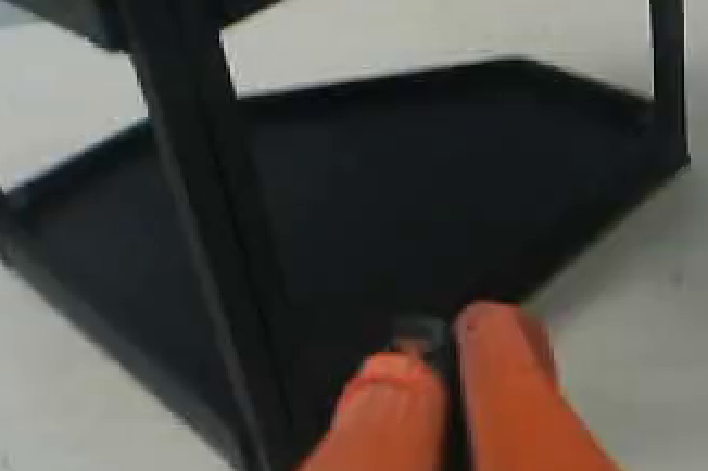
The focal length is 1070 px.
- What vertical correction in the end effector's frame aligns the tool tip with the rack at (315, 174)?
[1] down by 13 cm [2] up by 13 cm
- 1
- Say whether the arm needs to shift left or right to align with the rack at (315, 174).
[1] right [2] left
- 2
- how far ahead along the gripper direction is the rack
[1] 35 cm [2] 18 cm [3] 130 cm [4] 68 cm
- 1
